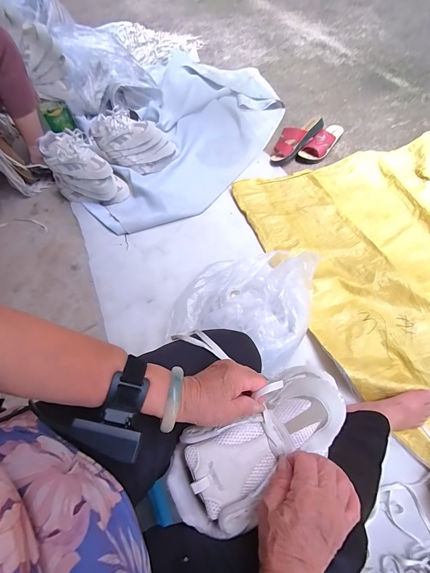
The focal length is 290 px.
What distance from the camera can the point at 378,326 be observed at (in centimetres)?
76.9

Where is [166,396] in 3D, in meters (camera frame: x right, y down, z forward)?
(-0.049, 0.111, 0.296)

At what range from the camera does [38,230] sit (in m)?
1.070

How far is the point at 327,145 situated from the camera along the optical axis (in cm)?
110.9

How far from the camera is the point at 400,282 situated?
796mm

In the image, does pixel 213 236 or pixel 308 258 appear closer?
pixel 308 258

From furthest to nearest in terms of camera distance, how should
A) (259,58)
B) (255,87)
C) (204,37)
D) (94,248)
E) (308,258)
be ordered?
(204,37) > (259,58) > (255,87) > (94,248) > (308,258)

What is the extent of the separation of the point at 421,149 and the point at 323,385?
1.155 metres

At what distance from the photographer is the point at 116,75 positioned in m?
1.272

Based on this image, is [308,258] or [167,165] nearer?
[308,258]

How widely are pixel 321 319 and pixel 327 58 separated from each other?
151.3cm

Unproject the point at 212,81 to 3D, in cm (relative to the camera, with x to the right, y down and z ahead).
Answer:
(-1.4, -99.0, 141.4)

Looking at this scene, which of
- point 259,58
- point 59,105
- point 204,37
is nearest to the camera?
point 59,105

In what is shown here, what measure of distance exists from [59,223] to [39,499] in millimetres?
1039

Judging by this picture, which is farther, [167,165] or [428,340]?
[167,165]

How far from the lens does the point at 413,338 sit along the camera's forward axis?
76.3 cm

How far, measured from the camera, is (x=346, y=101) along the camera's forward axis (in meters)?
1.339

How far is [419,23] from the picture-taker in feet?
5.533

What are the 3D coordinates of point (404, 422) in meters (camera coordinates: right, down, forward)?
(0.417, 0.300, 0.647)

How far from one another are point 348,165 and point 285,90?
60.2 centimetres

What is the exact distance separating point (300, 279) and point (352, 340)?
0.714 ft

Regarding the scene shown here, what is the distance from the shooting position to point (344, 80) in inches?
56.07

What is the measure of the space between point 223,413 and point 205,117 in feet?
4.354
